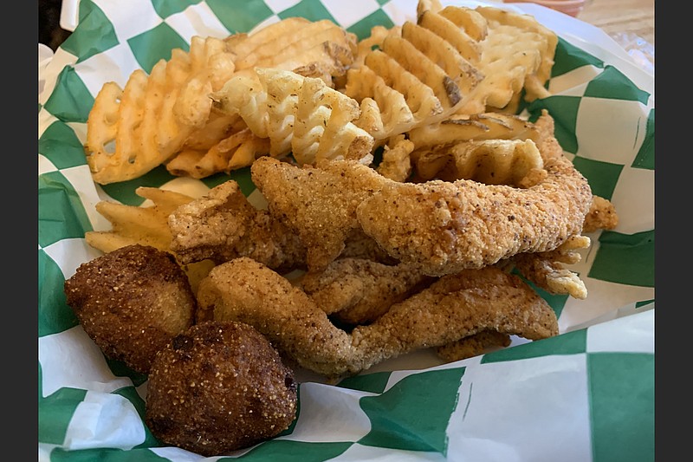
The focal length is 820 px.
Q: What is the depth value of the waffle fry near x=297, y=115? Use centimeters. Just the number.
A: 25.2
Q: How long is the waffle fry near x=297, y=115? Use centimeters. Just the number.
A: 4.9
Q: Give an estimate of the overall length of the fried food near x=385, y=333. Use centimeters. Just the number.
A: 10.8
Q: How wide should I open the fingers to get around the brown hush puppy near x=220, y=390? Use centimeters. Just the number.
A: 4.1
